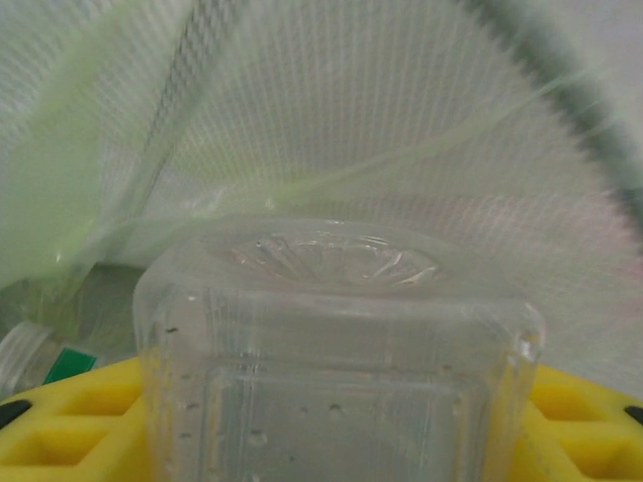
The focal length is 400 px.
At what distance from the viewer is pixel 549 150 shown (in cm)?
10.5

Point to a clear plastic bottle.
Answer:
[337, 331]

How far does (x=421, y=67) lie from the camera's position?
3.93 inches

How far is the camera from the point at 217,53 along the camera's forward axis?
3.83 inches

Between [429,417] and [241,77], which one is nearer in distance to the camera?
[429,417]

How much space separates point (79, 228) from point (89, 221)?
1.0cm

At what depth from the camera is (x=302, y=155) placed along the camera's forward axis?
0.134m

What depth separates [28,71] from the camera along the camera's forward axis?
0.085m

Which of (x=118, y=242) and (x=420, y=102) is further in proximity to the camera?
(x=118, y=242)

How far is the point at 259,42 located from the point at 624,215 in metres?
0.105

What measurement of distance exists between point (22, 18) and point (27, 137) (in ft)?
0.135

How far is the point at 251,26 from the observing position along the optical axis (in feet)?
0.298

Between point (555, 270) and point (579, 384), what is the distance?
6.0 centimetres

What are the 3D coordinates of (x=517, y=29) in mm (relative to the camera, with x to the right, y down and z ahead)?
(45, -49, 90)

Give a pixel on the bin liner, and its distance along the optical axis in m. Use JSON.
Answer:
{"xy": [402, 129], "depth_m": 0.116}

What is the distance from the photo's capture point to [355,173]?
0.441ft

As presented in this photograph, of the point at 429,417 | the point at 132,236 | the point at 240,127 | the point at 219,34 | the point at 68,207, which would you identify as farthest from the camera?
the point at 132,236

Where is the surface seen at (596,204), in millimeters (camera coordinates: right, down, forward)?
(75, -10, 107)

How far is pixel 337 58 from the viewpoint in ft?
0.329
